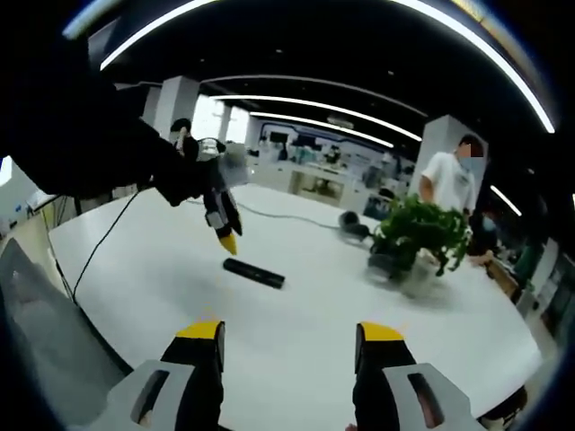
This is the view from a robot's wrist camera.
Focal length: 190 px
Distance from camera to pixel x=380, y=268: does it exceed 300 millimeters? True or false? True
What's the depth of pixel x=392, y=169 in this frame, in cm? 359.0 centimeters
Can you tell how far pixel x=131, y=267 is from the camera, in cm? 32.6 centimeters
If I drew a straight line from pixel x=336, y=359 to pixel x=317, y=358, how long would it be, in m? 0.035 meters
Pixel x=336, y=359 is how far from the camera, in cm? 26.5 centimeters
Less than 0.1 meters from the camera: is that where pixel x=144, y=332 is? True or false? False
